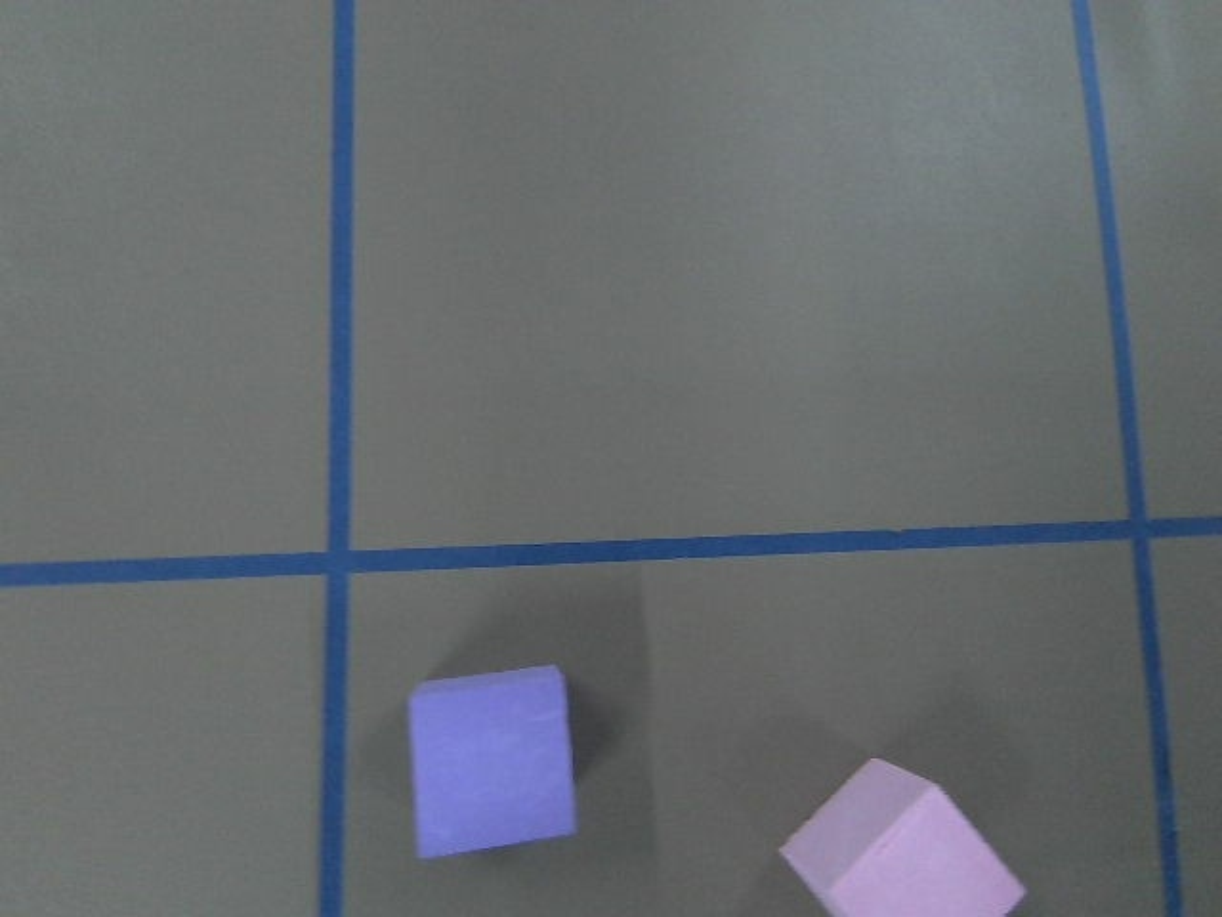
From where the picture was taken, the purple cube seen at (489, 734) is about 34.1 centimeters away.
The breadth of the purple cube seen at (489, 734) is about 5.9 centimeters.
